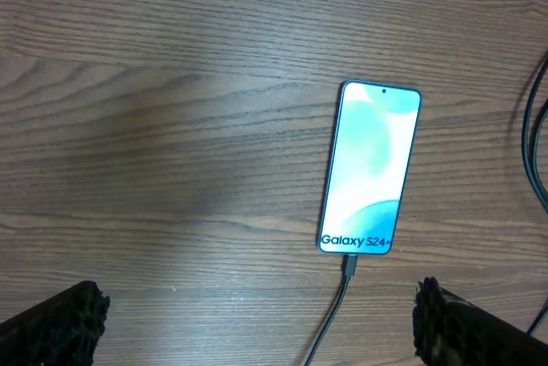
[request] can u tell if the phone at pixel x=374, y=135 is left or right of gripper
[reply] Right.
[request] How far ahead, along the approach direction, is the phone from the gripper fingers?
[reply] Approximately 8.3 in.
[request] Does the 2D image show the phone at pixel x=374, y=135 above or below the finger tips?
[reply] Above.
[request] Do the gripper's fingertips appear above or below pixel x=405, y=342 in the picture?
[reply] Above.
